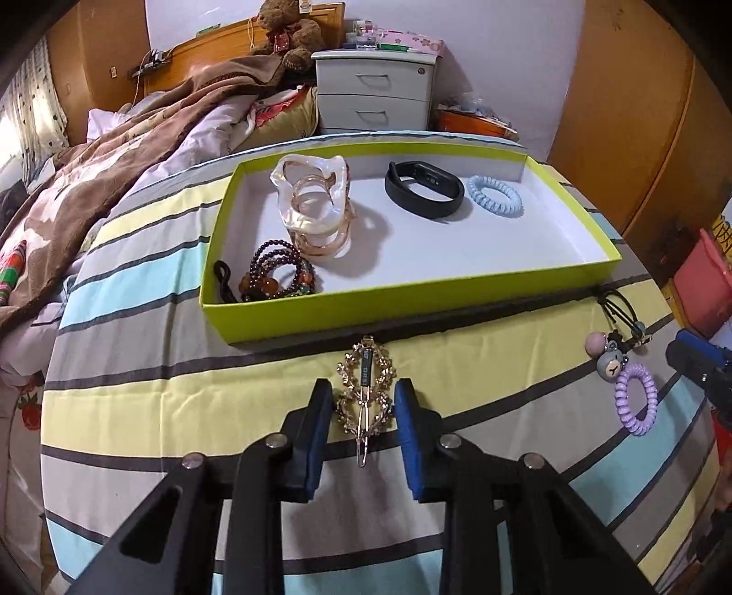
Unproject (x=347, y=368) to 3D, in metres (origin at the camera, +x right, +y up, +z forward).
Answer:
(-0.007, -0.025, 0.132)

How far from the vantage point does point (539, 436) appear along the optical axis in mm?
111

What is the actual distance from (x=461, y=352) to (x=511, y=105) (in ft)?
4.60

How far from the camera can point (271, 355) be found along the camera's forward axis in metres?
0.13

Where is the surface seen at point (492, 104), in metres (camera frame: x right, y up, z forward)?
(0.606, 0.974, 0.925)

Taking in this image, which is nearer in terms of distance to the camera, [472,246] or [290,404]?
[290,404]

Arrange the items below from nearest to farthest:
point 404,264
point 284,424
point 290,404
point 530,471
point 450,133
1. point 530,471
2. point 284,424
3. point 290,404
4. point 404,264
5. point 450,133

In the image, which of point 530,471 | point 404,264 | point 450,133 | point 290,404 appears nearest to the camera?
point 530,471

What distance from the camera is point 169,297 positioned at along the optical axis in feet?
0.50

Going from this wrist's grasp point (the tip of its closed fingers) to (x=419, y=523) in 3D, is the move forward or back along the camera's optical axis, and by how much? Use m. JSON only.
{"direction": "back", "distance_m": 0.038}

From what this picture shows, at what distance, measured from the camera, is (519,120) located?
94.0 cm

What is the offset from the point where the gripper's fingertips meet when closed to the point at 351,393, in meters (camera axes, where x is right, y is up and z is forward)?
(-0.005, -0.001, -0.005)

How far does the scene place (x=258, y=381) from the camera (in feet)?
0.42

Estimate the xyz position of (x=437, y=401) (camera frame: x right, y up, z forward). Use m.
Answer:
(0.035, -0.040, 0.124)

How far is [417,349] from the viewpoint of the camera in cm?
13.8

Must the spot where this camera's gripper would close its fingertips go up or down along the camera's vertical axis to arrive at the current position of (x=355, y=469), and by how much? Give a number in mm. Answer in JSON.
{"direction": "down", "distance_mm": 31}

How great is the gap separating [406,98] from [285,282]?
0.89 metres

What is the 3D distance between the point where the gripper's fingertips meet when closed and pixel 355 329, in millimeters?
30

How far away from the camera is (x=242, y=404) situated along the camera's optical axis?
0.12 m

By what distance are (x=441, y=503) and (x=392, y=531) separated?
24 mm

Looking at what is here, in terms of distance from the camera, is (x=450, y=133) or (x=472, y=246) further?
(x=450, y=133)

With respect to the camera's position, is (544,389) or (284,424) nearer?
(284,424)

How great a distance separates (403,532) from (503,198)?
25.7cm

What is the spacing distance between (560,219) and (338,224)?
20.6cm

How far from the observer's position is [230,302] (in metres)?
0.13

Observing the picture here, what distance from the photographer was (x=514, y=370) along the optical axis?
132mm
